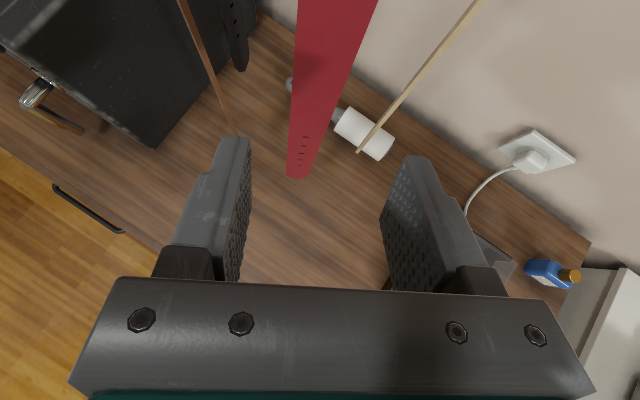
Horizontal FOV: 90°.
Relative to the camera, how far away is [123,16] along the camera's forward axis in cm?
33.4

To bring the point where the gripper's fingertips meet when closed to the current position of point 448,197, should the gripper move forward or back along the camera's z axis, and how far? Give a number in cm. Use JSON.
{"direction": "back", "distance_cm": 2.5}

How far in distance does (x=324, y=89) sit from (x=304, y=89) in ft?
0.04

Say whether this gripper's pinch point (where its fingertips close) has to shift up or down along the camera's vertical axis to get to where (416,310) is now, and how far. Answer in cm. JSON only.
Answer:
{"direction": "down", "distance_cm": 3.0}

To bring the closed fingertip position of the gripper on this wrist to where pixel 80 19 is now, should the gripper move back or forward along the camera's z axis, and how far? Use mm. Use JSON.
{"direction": "forward", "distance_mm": 164}

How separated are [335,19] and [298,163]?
239mm

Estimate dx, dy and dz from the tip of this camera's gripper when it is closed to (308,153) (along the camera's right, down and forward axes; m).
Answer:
(-0.013, -0.040, 0.193)

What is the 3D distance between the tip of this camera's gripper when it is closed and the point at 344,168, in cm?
46.7

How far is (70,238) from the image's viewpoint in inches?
52.08

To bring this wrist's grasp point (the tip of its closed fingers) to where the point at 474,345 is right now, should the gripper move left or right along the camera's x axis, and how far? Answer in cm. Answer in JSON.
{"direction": "right", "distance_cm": 3.0}

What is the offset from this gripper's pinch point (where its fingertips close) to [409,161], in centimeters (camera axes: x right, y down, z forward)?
(3.2, -0.7, -1.3)

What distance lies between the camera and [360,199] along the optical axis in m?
0.59

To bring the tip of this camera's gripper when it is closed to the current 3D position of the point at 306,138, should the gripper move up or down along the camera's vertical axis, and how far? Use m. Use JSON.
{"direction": "up", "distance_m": 0.047}

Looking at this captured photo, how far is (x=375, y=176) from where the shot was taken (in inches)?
23.55

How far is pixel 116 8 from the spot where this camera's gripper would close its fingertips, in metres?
0.34

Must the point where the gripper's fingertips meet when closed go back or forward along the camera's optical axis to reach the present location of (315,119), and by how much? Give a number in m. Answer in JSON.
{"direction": "forward", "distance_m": 0.105}

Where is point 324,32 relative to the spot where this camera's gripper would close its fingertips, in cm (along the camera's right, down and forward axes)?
(0.1, -6.7, 0.8)

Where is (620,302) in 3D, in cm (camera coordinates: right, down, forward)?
(59.1, 20.2, 62.4)

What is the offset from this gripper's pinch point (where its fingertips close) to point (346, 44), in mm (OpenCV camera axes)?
(11, -65, 16)
